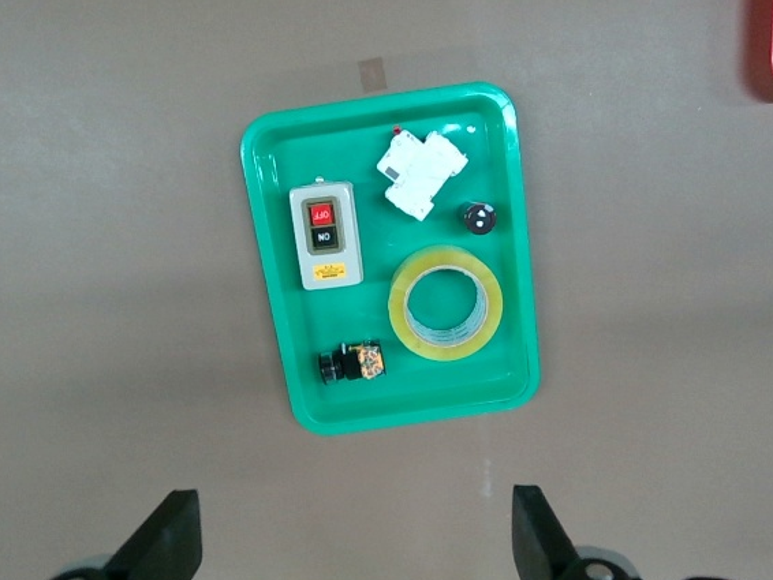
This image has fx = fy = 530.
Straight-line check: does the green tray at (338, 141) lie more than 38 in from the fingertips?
No.
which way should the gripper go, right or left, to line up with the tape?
Right.
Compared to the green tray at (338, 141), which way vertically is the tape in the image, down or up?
Down.
